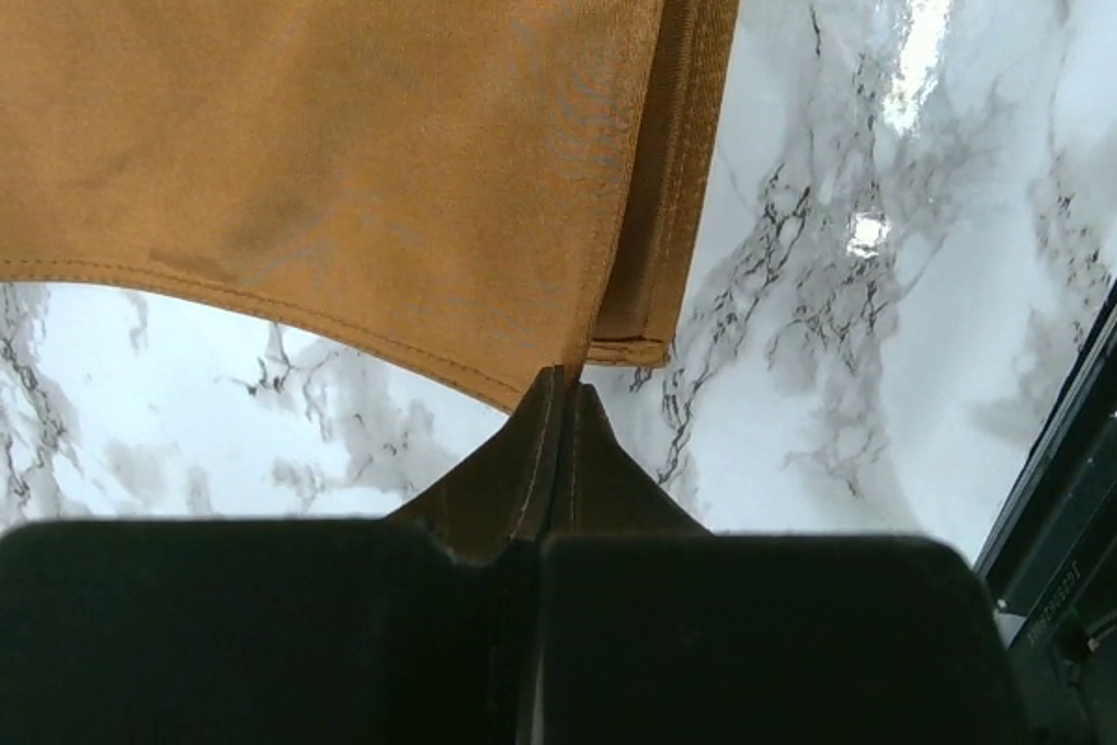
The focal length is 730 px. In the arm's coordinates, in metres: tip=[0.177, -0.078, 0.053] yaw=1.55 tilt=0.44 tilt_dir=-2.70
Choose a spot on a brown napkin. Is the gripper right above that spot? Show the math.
Brown napkin: pixel (382, 101)
Spot straight below the gripper: (602, 321)
Gap right in the picture ≈ -0.051 m
Gap up in the picture ≈ 0.051 m
Picture right, in the arm's axes = (cos(yaw), sin(yaw)) = (cos(1.55), sin(1.55)) = (0.021, 1.000)
Picture up, in the arm's axes = (-sin(yaw), cos(yaw)) = (-1.000, 0.021)
Move = gap right · picture right + gap up · picture up = -0.051 · (0.021, 1.000) + 0.051 · (-1.000, 0.021) = (-0.052, -0.050) m
Goal = tip + move = (0.177, -0.078) + (-0.052, -0.050) = (0.125, -0.128) m
Length of the move = √((-0.052)² + (-0.050)²) = 0.072 m
Lined up (within 0.02 m)? 0.072 ≥ 0.02, so no
